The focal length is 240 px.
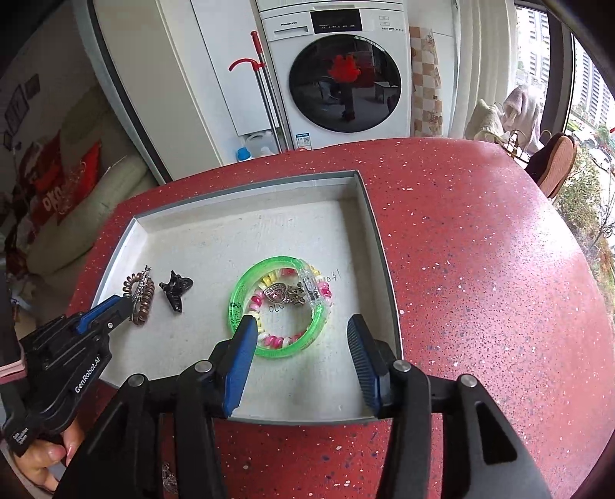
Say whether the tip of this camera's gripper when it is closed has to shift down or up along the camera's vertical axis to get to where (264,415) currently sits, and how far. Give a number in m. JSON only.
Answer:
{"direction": "down", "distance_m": 0.070}

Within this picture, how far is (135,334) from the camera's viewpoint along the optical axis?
7.56 inches

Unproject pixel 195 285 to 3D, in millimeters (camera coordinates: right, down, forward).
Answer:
(-102, 22, 212)

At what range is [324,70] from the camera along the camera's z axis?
2.454 ft

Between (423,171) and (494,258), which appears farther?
(423,171)

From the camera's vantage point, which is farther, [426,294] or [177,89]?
[177,89]

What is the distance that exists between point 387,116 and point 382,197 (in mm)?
966

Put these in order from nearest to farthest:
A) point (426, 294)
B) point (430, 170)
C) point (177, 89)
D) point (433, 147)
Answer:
point (426, 294), point (430, 170), point (433, 147), point (177, 89)

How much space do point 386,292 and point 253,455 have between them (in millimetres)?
148

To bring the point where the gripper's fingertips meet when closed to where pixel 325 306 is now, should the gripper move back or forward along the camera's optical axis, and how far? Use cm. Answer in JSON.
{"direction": "forward", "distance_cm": 3.5}

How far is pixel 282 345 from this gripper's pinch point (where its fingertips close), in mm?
38

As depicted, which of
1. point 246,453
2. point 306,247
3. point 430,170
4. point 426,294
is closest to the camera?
point 246,453

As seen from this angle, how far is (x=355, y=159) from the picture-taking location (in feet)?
0.959

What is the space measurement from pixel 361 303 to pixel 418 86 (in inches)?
46.63

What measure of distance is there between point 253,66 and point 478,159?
2.519 ft

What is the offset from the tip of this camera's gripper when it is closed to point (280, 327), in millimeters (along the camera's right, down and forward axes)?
(-17, 13, 43)

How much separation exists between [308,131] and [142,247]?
3.230 feet

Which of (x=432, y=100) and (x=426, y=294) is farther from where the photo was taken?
(x=432, y=100)

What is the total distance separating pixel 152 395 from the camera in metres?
0.063

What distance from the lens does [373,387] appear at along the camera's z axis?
7.2 centimetres

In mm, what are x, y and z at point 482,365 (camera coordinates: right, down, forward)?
(134, 77, 124)

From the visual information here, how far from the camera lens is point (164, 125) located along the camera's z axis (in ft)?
2.244

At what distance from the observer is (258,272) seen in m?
0.185

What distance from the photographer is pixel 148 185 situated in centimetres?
89.6

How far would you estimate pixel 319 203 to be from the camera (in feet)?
0.802

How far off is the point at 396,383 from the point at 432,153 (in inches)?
12.82

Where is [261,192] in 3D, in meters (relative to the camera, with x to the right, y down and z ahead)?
(-0.041, -0.073, 0.240)
